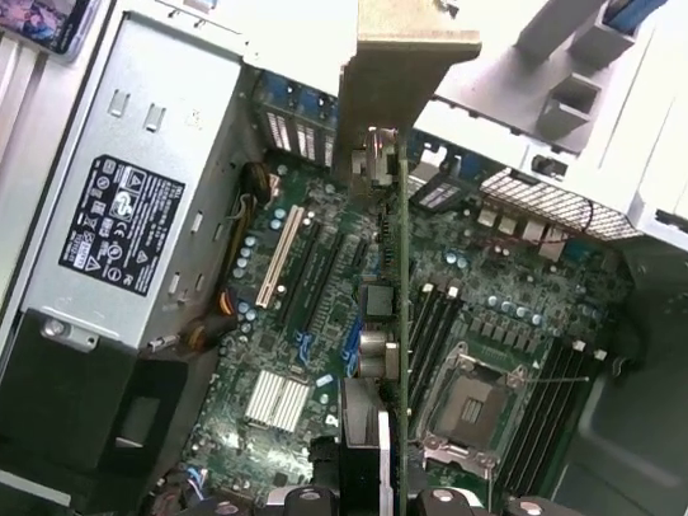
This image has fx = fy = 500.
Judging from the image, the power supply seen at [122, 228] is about one hundred sixty-three millimetres long.
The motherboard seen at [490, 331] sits four hundred nineteen millimetres from the camera.
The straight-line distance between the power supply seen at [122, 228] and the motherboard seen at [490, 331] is two hundred ninety-four millimetres.
